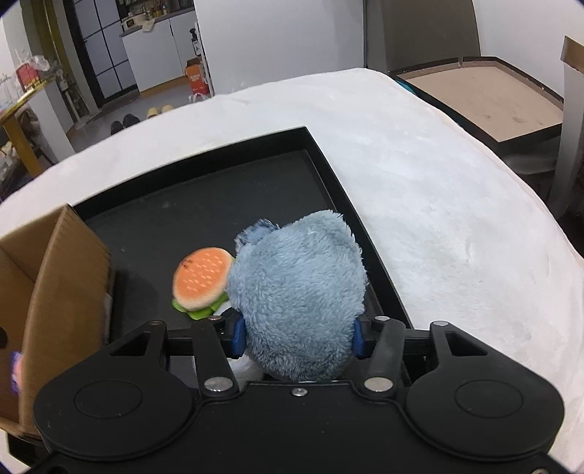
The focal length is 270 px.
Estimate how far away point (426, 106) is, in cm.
39.0
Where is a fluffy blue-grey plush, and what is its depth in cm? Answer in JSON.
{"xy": [296, 280], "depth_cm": 11.7}
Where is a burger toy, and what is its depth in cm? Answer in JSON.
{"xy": [199, 282], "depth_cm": 19.1}
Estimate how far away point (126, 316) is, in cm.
20.7
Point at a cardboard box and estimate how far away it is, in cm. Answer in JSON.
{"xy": [68, 267], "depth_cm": 15.3}
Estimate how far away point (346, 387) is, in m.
0.061
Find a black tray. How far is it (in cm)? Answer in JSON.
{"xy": [193, 203], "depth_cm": 28.7}
